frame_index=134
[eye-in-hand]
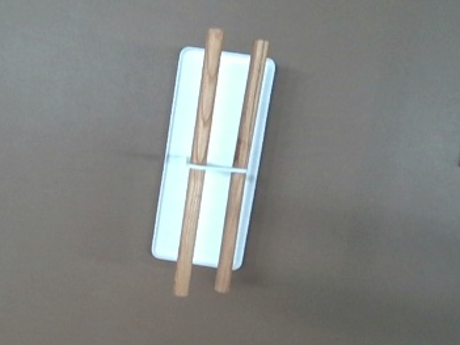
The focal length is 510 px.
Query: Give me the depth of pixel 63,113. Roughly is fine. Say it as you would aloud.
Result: fifty-seven centimetres
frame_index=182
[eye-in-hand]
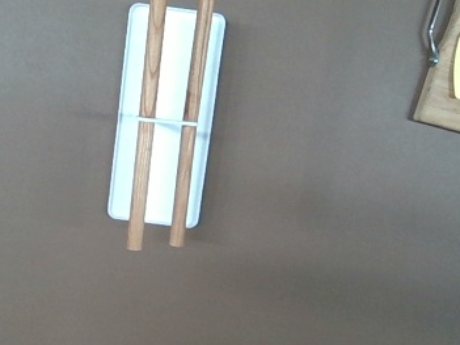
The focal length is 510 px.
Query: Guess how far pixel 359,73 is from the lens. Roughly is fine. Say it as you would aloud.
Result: sixty centimetres
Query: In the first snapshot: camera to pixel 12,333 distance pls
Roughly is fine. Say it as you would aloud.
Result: fifty-eight centimetres
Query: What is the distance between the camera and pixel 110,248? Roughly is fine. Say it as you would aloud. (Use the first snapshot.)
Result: fifty-eight centimetres
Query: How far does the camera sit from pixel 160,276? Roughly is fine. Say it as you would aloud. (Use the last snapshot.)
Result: sixty centimetres
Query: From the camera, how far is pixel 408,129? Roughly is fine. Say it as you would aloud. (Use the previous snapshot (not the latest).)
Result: fifty-nine centimetres
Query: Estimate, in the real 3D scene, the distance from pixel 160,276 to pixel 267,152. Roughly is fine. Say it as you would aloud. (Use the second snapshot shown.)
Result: nineteen centimetres
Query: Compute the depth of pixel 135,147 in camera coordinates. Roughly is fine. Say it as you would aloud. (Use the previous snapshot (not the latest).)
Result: fifty-eight centimetres
